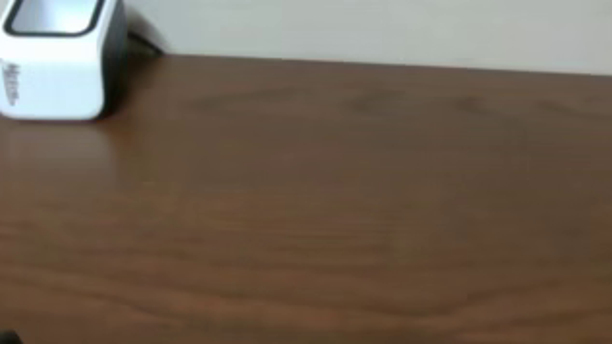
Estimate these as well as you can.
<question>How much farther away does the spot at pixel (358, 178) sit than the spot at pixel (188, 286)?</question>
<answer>approximately 8.8 cm</answer>
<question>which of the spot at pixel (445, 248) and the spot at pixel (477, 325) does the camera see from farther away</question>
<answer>the spot at pixel (445, 248)</answer>
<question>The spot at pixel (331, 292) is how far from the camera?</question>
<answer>approximately 34.1 cm</answer>
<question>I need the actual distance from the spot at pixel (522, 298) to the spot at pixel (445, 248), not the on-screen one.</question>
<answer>approximately 5.4 cm</answer>
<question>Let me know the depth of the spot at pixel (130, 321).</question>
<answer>approximately 32.4 cm</answer>
